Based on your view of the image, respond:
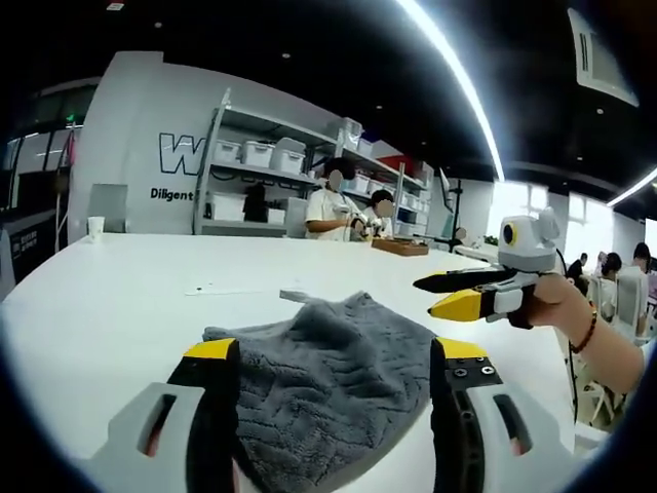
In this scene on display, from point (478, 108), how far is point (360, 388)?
9.754 ft

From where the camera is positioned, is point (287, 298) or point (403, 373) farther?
point (287, 298)

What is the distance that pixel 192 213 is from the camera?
2.114 meters

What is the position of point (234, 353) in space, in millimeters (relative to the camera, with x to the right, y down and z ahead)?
(-50, 55, 93)

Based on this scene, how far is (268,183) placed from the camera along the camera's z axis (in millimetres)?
2664

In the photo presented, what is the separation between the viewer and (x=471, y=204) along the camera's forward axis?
458.5cm

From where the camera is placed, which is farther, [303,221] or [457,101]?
[457,101]

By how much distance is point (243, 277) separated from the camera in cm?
45.1

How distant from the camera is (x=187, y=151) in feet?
6.175

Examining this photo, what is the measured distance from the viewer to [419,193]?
446.6cm

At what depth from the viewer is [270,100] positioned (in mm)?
2361

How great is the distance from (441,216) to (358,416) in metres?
5.722

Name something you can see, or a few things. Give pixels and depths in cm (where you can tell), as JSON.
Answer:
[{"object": "wooden tray", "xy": [395, 247], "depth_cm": 118.0}, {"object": "paper cup", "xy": [97, 226]}, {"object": "white table", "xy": [103, 298]}, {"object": "folded grey towel", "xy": [329, 361], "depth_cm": 16.7}]

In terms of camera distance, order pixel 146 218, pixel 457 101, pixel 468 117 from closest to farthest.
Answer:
pixel 146 218 → pixel 457 101 → pixel 468 117

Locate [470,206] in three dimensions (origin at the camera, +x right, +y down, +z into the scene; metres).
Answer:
(3.464, -0.980, 4.602)

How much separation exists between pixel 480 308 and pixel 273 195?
284.2 cm

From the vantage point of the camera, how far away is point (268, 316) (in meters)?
0.309

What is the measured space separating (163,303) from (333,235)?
1345 millimetres
